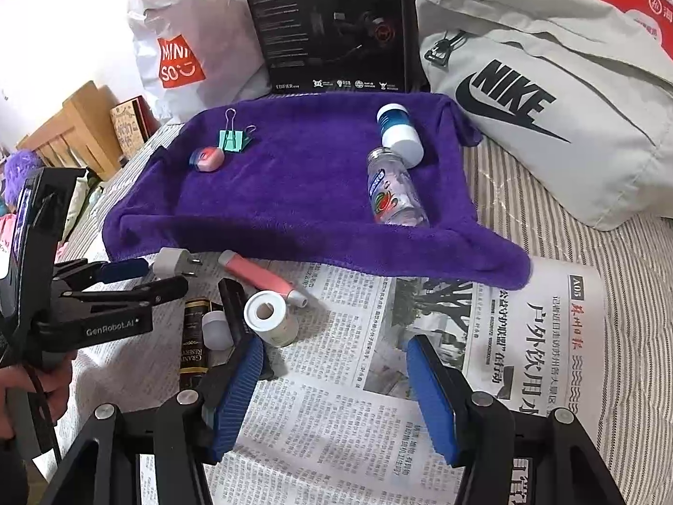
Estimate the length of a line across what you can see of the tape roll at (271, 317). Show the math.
Physical size ≈ 4.1 cm
Opposite edges: (250, 297), (293, 340)
Size in the image = √((293 - 250)² + (340 - 297)²) = 61 px
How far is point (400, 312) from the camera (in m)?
0.198
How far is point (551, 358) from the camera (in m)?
0.155
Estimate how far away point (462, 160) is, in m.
0.225
